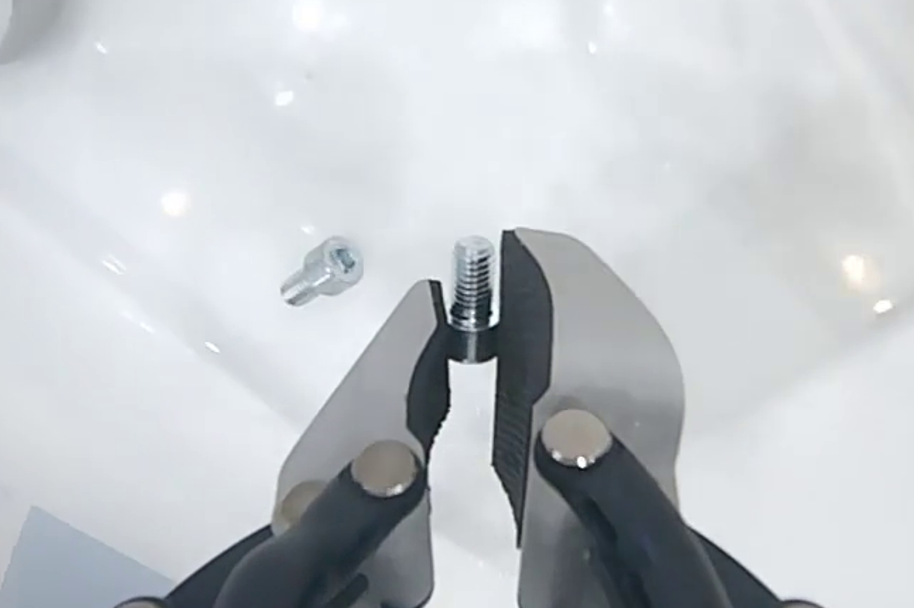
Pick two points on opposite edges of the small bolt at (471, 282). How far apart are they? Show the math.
True size ≈ 2.2 cm
Edges: (471, 236), (471, 364)
Apparent size = 364 - 236 = 128 px
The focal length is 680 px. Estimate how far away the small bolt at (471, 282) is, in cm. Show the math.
Distance from the camera = focal length · true size / apparent size = 680 · 2.2 / 128 = 11.7 cm
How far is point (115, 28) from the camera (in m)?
0.159
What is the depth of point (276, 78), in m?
0.161
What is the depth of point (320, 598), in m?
0.071
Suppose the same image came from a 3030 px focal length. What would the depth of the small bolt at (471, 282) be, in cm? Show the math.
Distance from the camera = focal length · true size / apparent size = 3030 · 2.2 / 128 = 52.1 cm
